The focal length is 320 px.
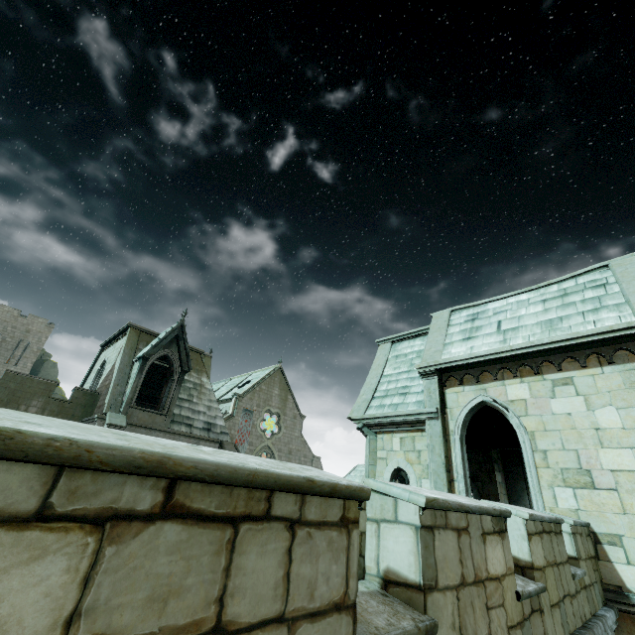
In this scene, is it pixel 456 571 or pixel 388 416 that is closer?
pixel 456 571

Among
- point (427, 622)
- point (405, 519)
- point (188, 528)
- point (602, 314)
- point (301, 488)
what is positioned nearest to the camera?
point (188, 528)

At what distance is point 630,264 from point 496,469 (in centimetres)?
952

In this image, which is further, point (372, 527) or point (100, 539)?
point (372, 527)

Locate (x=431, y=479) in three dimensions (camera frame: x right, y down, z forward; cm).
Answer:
(355, 507, 992)

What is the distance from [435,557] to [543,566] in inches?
128

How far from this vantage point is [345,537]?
1994 millimetres

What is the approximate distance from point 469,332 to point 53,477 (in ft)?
39.8

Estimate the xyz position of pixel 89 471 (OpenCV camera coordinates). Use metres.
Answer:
(-0.85, 0.58, 1.19)

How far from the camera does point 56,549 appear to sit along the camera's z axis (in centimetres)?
107

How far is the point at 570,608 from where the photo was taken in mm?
4797

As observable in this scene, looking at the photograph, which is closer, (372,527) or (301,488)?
(301,488)

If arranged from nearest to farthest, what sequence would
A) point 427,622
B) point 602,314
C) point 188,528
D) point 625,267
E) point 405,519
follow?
point 188,528 → point 427,622 → point 405,519 → point 602,314 → point 625,267

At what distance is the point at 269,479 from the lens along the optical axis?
1.68m

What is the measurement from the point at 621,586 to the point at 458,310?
8.70 metres

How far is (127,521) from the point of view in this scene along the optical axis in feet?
4.07

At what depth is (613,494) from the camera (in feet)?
24.2

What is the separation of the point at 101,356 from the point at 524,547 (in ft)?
88.6

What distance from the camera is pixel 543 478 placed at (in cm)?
835

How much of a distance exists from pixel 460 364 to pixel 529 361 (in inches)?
75.4

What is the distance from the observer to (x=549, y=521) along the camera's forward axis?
5145 millimetres

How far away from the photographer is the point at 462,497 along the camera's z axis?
13.1 feet

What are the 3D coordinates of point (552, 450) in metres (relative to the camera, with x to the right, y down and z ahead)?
(6.25, 3.55, 8.45)
